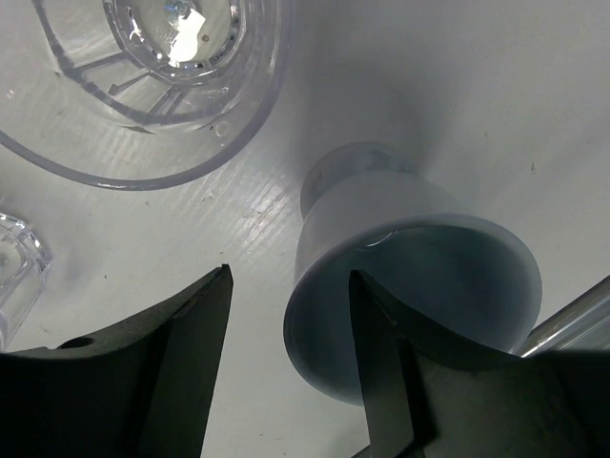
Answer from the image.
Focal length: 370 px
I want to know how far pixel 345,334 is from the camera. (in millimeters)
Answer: 154 mm.
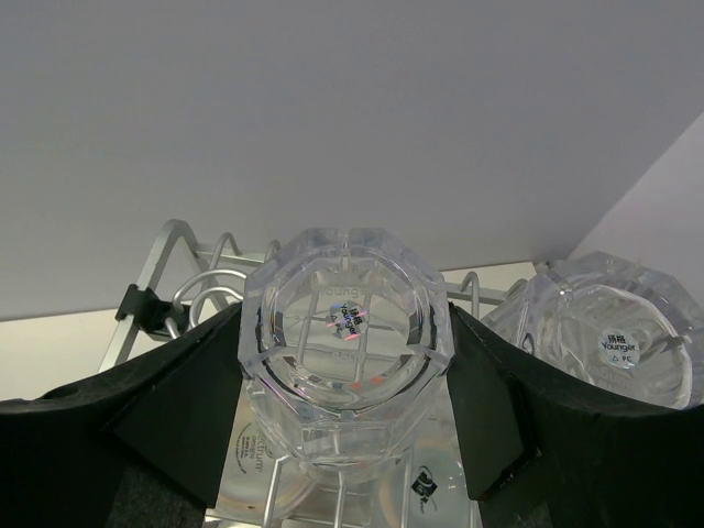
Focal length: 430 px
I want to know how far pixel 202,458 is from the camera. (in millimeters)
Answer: 72 mm.
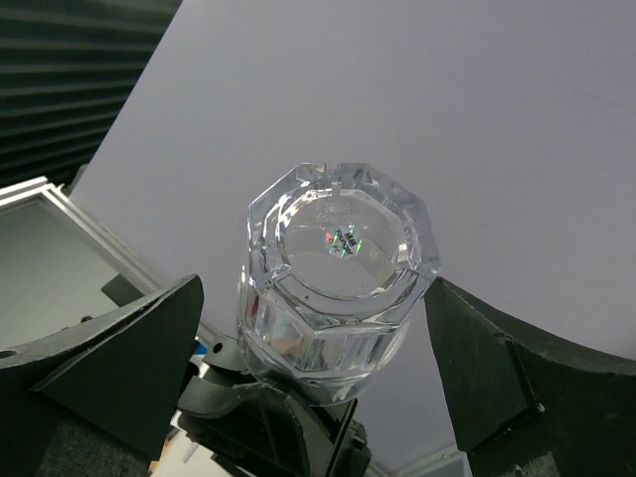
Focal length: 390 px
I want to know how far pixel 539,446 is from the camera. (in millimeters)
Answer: 70 mm.
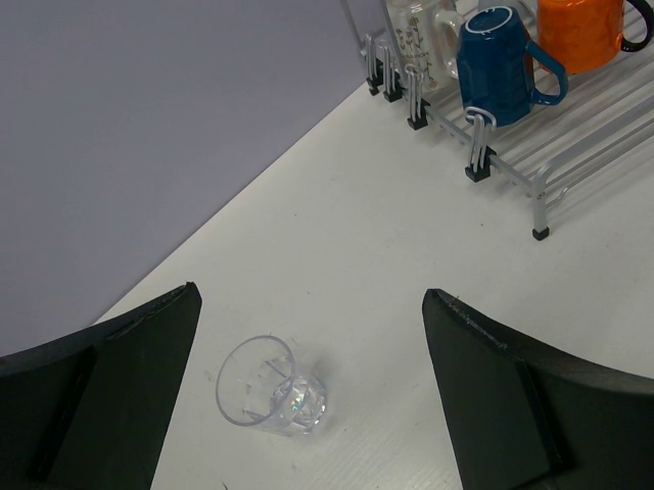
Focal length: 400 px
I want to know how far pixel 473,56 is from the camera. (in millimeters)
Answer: 429 mm.
